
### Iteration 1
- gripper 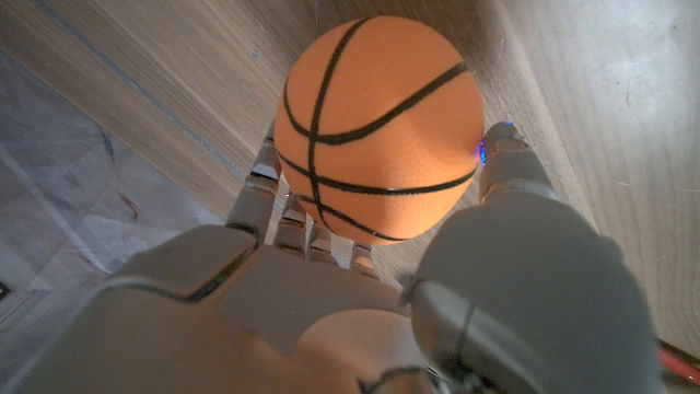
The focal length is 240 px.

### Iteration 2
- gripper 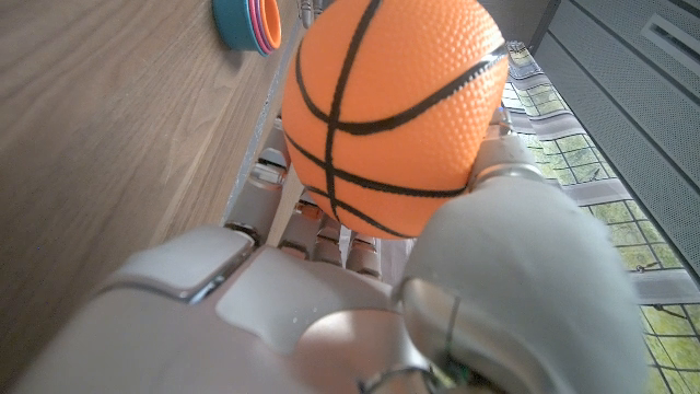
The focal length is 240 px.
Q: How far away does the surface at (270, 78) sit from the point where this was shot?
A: 447 millimeters
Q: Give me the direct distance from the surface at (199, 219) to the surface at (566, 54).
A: 2316 millimeters
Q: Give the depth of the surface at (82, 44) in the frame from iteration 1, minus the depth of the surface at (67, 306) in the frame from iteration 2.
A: 162 millimeters
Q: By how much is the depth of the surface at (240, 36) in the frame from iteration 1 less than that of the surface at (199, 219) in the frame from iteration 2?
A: 52 millimeters
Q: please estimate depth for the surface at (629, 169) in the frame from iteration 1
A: 157 millimeters
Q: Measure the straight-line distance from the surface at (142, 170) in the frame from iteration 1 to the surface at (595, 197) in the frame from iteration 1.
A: 713 millimeters
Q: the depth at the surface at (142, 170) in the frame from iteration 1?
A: 515 millimeters
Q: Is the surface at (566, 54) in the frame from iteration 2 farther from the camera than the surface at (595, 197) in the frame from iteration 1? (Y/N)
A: Y
